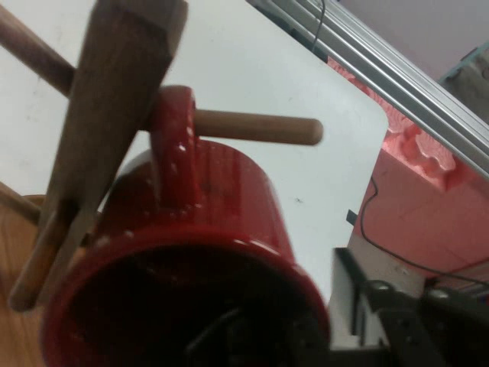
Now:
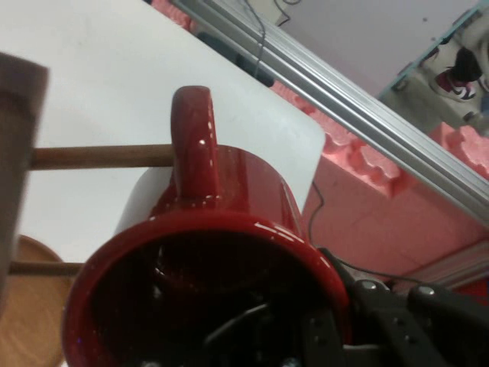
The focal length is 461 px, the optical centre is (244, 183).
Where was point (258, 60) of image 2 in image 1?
[315, 38]
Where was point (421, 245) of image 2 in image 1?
[472, 243]
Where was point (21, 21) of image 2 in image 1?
out of view
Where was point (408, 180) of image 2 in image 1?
[464, 174]
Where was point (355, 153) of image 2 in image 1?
[409, 141]
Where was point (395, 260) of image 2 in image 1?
[441, 256]
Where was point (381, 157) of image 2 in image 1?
[437, 147]
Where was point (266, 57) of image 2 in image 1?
[324, 35]
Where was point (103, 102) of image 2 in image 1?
hidden
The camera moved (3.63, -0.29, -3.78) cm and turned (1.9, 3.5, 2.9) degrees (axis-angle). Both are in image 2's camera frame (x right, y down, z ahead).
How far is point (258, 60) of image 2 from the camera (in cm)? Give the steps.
Match in image 1: (315, 38)
Lens distortion: small
With the camera's turn undone = (315, 38) rotated by (-1.9, -3.5, -2.9) degrees = (279, 53)
Shift in x = 279 - 258 = 21 px
Pixels from centre = 279 - 244 = 35 px
Depth = (focal length * move right - pixels from centre * move ahead) / shift = (461 * 3.63 - 35 * (-3.78)) / 21 = (1673.43 - (-132.3)) / 21 = 1805.73 / 21 = 86.0 cm
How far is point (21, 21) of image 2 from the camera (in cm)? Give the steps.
Match in image 1: out of view, so can't triangulate
Depth ≈ 55.8 cm
